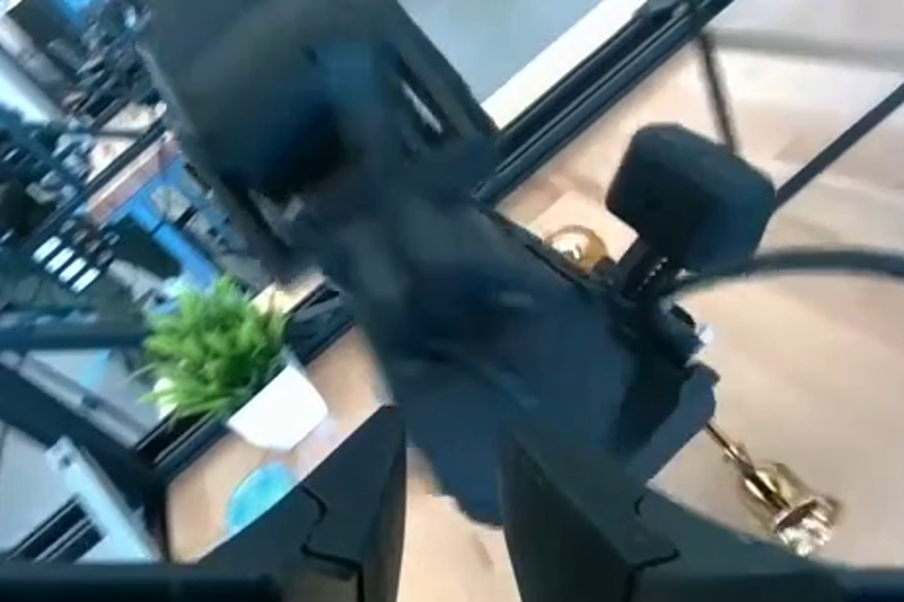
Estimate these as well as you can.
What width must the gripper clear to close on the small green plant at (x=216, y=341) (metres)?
0.104
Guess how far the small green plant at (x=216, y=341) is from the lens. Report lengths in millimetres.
475
